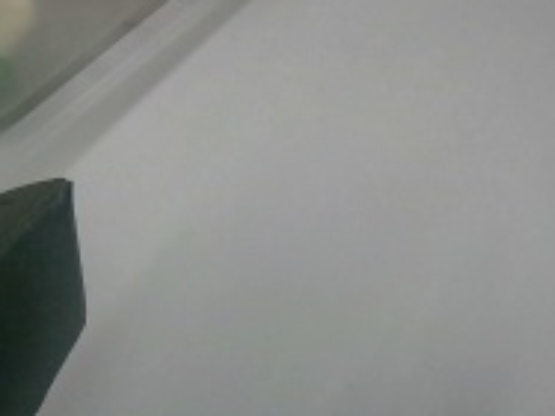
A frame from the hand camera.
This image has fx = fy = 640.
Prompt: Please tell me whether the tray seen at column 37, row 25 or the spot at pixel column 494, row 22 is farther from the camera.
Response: the spot at pixel column 494, row 22

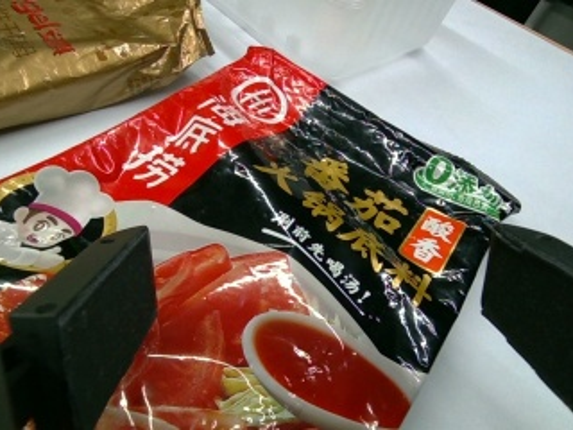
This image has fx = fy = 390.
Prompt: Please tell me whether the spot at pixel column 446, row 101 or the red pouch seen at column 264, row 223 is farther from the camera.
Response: the spot at pixel column 446, row 101

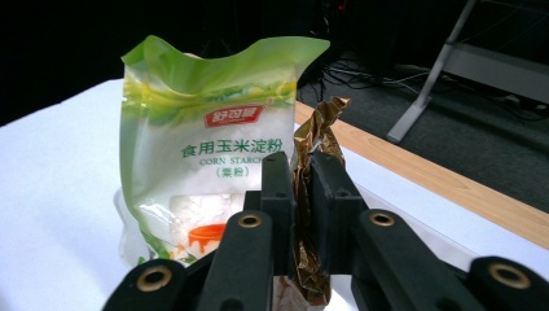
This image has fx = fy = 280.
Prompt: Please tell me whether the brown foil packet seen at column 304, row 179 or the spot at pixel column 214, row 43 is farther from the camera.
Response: the spot at pixel column 214, row 43

